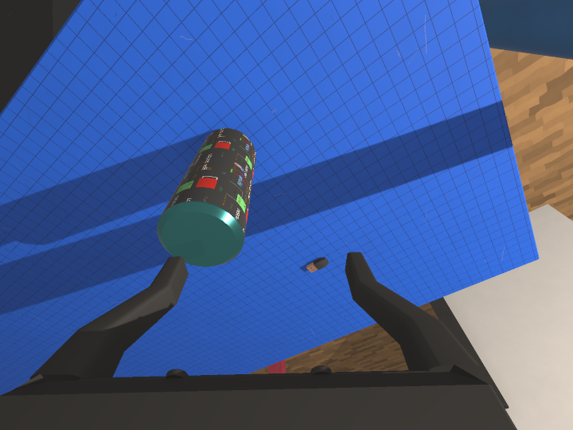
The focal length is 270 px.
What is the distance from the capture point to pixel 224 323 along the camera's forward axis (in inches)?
17.81

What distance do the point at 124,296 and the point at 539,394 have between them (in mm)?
1417

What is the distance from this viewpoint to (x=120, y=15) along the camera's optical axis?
20.3 centimetres

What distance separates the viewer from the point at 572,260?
117.5cm

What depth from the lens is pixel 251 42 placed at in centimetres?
21.6

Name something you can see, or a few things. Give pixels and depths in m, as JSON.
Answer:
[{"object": "plug", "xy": [317, 264], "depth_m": 0.362}, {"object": "can", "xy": [211, 201], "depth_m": 0.155}]

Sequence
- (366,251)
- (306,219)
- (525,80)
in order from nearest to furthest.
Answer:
1. (306,219)
2. (366,251)
3. (525,80)

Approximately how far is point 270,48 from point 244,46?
0.021 metres

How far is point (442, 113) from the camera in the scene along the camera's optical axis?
25.5 centimetres

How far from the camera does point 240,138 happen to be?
0.244 m

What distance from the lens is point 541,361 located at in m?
1.033

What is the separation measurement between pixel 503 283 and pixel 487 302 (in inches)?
4.83

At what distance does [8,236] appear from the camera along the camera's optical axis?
1.070 feet

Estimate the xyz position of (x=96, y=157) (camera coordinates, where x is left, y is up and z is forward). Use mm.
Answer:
(192, 58, 270)

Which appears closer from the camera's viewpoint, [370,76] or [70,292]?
[370,76]

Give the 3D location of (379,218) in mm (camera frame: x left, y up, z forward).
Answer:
(-114, -4, 328)

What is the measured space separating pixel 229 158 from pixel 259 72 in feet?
0.283

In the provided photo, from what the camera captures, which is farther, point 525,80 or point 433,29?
point 525,80
